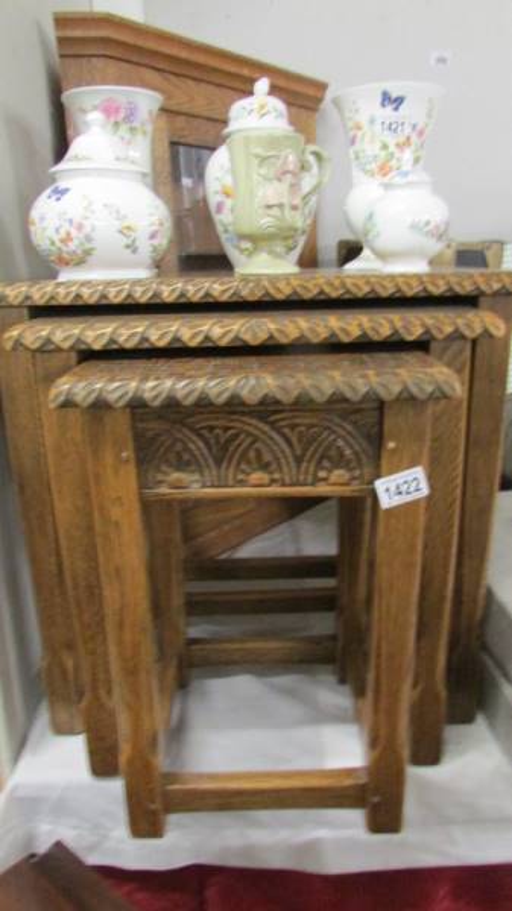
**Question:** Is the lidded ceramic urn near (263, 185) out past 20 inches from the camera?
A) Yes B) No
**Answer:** A) Yes

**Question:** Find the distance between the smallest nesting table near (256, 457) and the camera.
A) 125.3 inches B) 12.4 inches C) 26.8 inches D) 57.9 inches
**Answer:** C) 26.8 inches

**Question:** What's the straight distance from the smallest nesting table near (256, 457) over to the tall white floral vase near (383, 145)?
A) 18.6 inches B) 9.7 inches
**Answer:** A) 18.6 inches

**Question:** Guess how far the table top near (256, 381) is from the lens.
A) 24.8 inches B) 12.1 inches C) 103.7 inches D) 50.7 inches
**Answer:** A) 24.8 inches

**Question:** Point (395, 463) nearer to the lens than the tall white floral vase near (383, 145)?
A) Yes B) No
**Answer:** A) Yes

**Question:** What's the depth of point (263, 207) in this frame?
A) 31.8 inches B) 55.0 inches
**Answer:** A) 31.8 inches

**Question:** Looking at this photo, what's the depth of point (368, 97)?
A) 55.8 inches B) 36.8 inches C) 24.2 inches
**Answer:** B) 36.8 inches

